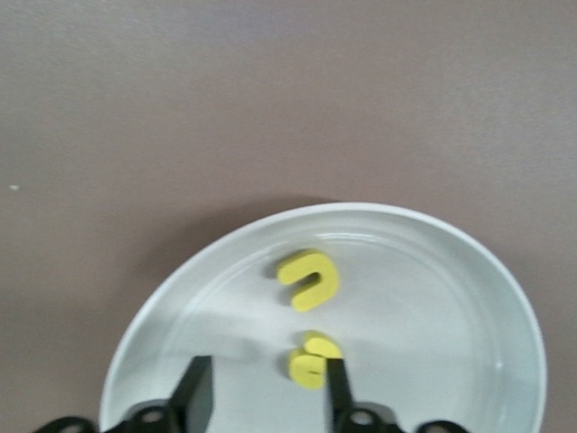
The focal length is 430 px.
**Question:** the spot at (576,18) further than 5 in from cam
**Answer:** yes

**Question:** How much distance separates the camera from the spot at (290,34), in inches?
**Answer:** 7.1 in

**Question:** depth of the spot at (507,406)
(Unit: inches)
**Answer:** 8.2 in

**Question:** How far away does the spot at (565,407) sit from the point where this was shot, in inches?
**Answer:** 9.1 in

